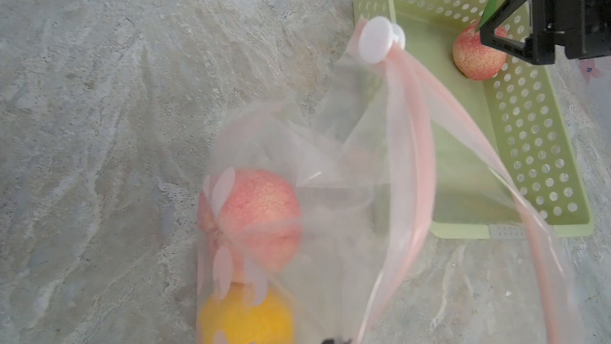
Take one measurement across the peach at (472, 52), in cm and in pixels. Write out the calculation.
True size ≈ 6.4 cm
Opposite edges: (456, 38), (496, 74)
Size in pixels = √((496 − 456)² + (74 − 38)²) = 54 px
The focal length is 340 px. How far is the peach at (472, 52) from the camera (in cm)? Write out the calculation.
Distance from the camera = focal length × true size ÷ size in pixels = 340 × 6.4 ÷ 54 = 40.3 cm
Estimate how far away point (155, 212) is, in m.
0.251
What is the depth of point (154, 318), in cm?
23.1
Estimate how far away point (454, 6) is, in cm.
44.1
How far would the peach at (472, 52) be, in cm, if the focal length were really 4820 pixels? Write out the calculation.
Distance from the camera = focal length × true size ÷ size in pixels = 4820 × 6.4 ÷ 54 = 571.3 cm
